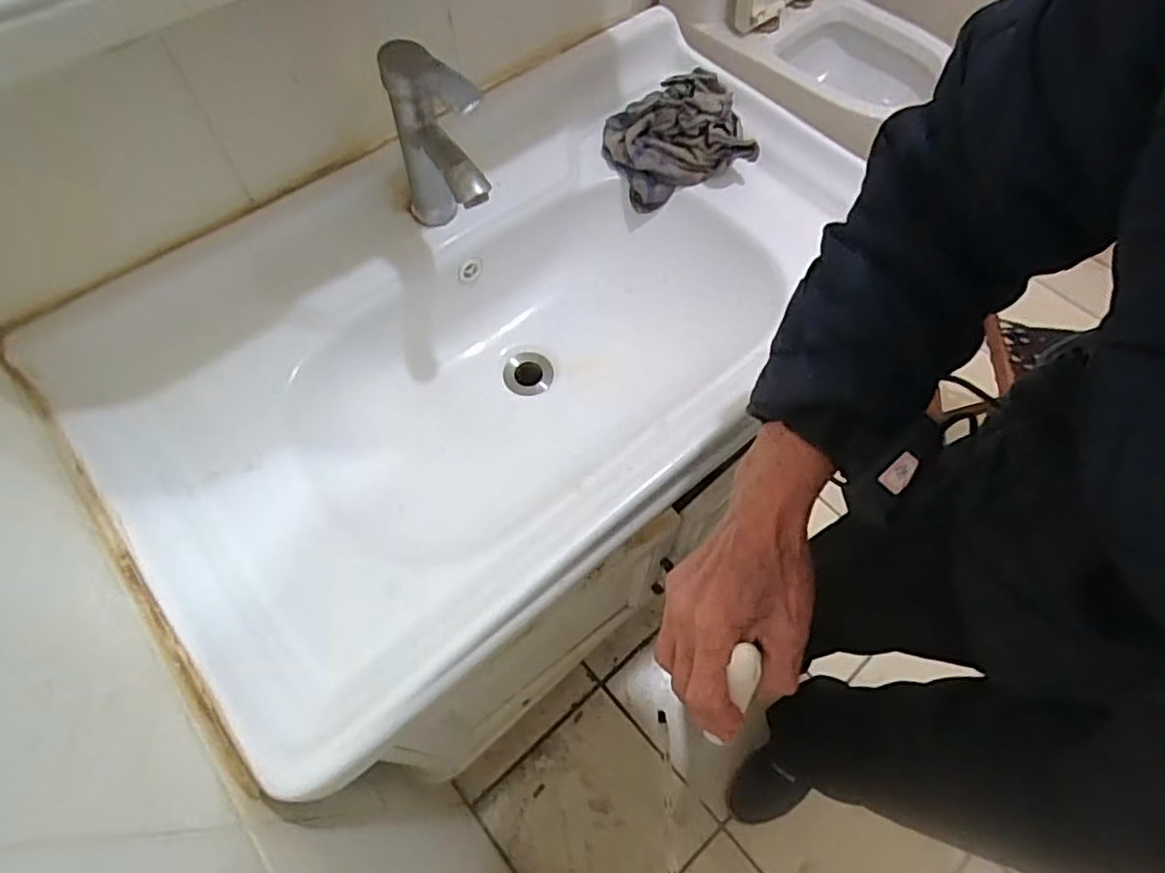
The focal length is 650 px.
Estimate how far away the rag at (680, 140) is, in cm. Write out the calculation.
Endpoints: (604, 158), (731, 93)
Real size ≈ 16.7 cm
Size in pixels = √((731 − 604)² + (158 − 93)²) = 143 px
Distance = focal length × real size ÷ size in pixels = 650 × 16.7 ÷ 143 = 75.9 cm
